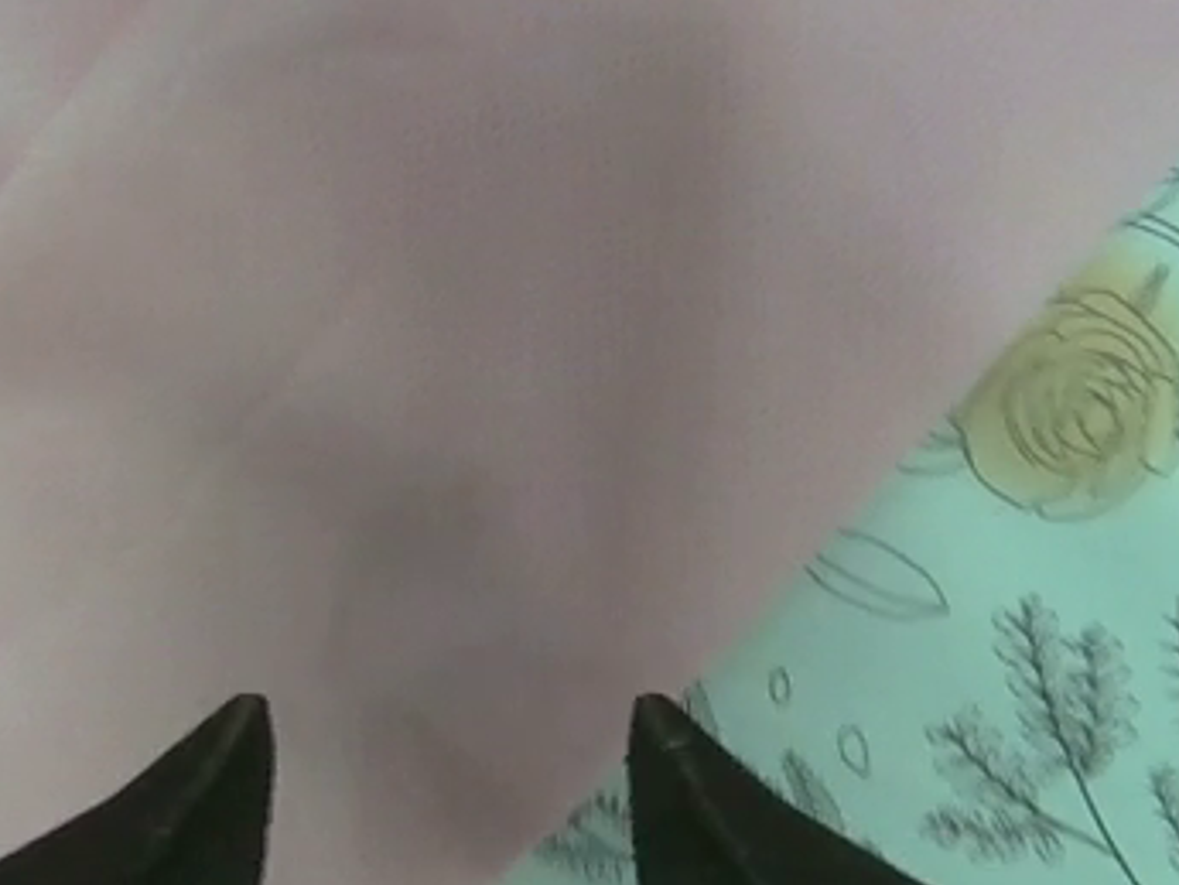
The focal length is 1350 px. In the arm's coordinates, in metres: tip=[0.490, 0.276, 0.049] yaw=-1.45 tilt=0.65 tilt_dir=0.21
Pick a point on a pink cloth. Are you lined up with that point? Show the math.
Pink cloth: at (340, 213)
Spot straight below the gripper: (461, 659)
Offset right in the picture ≈ -0.014 m
Offset up in the picture ≈ 0.055 m
Picture right, in the arm's axes = (cos(yaw), sin(yaw)) = (cos(-1.45), sin(-1.45)) = (0.121, -0.993)
Picture up, in the arm's axes = (-sin(yaw), cos(yaw)) = (0.993, 0.121)
Move = offset right × picture right + offset up × picture up = -0.014 × (0.121, -0.993) + 0.055 × (0.993, 0.121) = (0.053, 0.021) m
Goal = tip + move = (0.490, 0.276) + (0.053, 0.021) = (0.543, 0.297) m
Length of the move = √(0.053² + 0.021²) = 0.057 m
Lined up (within 0.02 m)? 0.057 ≥ 0.02, so no
